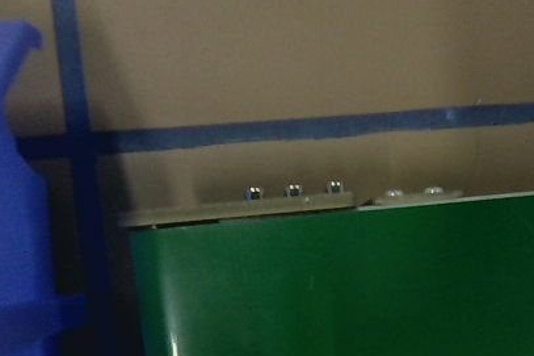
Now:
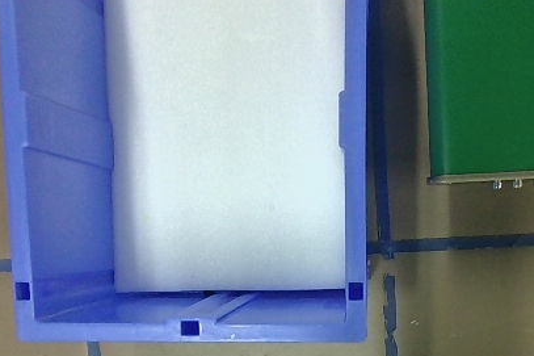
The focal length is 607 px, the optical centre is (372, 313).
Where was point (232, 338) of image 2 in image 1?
out of view
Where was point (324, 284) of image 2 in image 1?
out of view
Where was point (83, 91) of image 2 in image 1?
out of view
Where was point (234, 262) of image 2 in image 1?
out of view
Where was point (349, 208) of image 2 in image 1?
out of view
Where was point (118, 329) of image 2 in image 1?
out of view
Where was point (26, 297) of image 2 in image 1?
out of view
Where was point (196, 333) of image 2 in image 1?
out of view
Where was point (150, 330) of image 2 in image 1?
out of view
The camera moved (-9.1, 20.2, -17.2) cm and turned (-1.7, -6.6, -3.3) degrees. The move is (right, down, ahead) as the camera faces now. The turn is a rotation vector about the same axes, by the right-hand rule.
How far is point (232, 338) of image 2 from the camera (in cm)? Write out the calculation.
In image 1: out of view, so can't triangulate
Depth by eye ≈ 34.8 cm
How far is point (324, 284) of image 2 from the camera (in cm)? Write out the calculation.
In image 1: out of view, so can't triangulate
Depth by eye ≈ 45.3 cm
